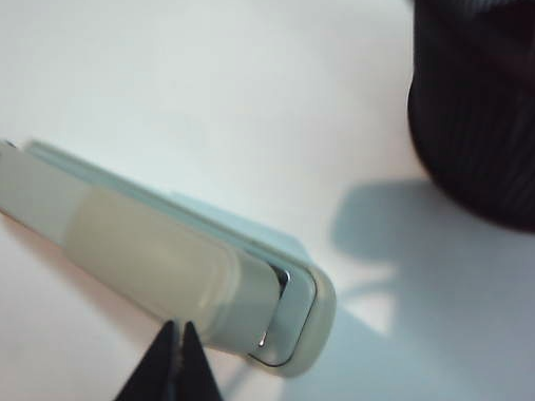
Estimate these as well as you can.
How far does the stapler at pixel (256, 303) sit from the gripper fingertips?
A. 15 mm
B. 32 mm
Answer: B.
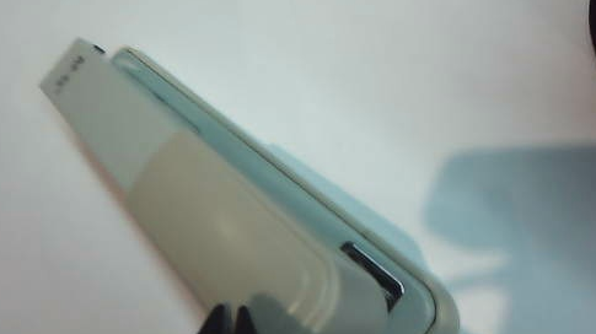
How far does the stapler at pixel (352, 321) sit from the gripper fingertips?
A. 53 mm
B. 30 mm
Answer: B.
